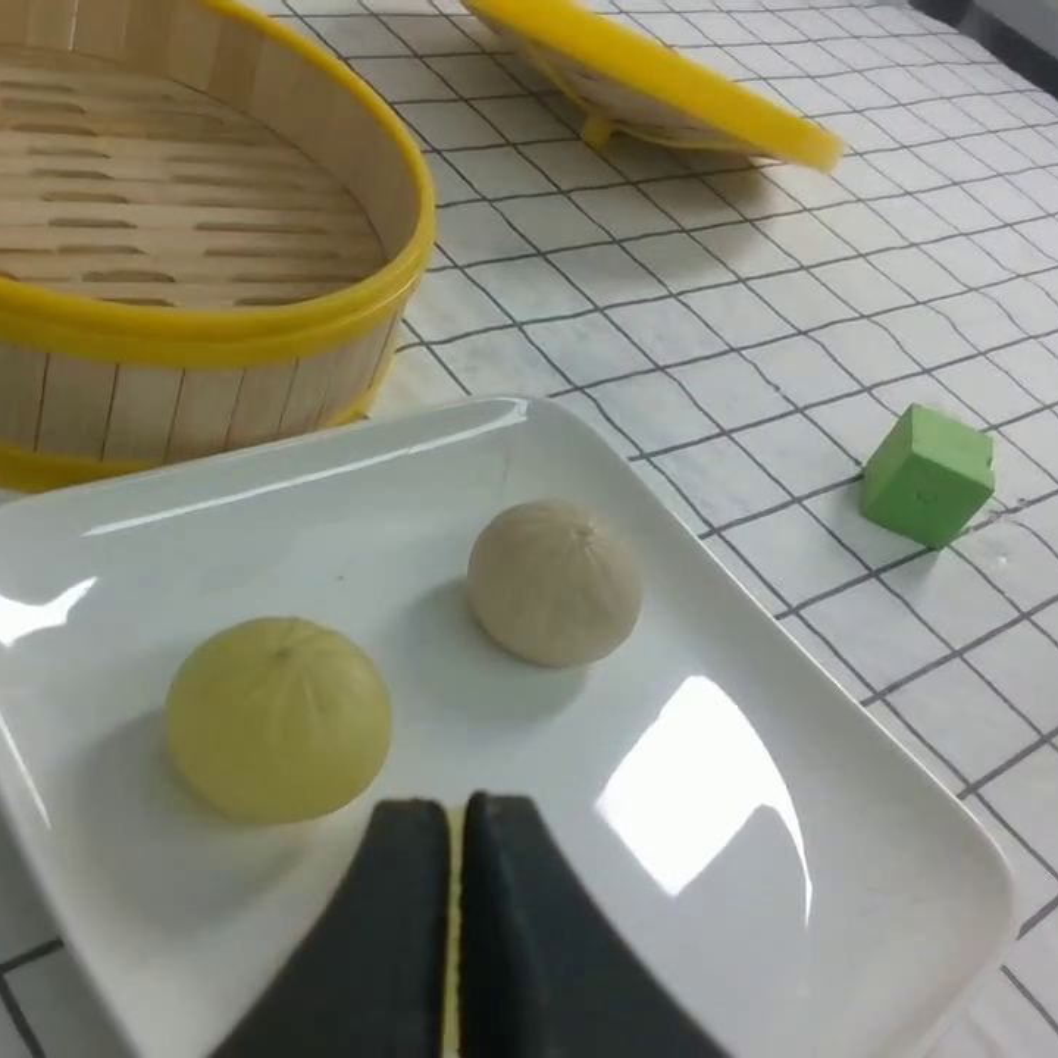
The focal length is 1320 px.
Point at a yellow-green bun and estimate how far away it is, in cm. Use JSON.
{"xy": [279, 716], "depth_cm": 30.3}
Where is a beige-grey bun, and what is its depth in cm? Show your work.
Location: (556, 581)
Opposite edges: (489, 521), (617, 649)
Size in pixels = √((617 - 489)² + (649 - 521)²) = 181 px
Actual size ≈ 5.1 cm
Distance = focal length · actual size / size in pixels = 1320 · 5.1 / 181 = 37.2 cm
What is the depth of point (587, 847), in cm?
35.5
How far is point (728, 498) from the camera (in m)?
0.503
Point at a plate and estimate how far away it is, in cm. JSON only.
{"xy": [116, 587], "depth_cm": 36.2}
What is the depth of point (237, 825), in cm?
32.4
